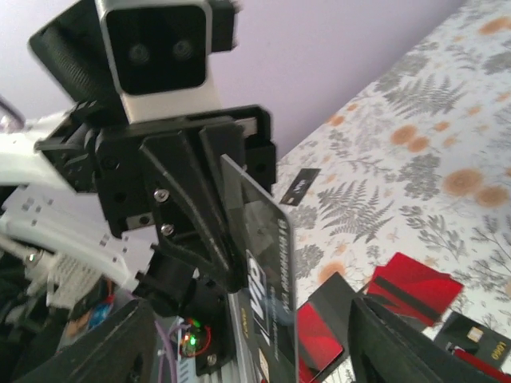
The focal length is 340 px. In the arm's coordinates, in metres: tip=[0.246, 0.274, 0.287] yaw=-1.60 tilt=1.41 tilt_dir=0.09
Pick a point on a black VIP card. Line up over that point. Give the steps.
Black VIP card: pixel (260, 227)
Going straight down, the gripper lands at: (270, 327)
Gap right in the picture ~ 0.014 m, ignoring height (the point only appears left of the landing spot because of the viewpoint)
Gap up in the picture ~ 0.014 m
Picture right, in the arm's axes = (cos(yaw), sin(yaw)) = (cos(-1.60), sin(-1.60)) = (-0.029, -1.000)
Picture up, in the arm's axes = (-sin(yaw), cos(yaw)) = (1.000, -0.029)
Move = gap right * picture right + gap up * picture up = 0.014 * (-0.029, -1.000) + 0.014 * (1.000, -0.029) = (0.014, -0.014) m
New position = tip + move = (0.246, 0.274) + (0.014, -0.014) = (0.260, 0.260) m
Distance to move = sqrt(0.014**2 + (-0.014)**2) = 0.01980 m
Already lined up (within 0.02 m)? 0.01980 < 0.02, so yes
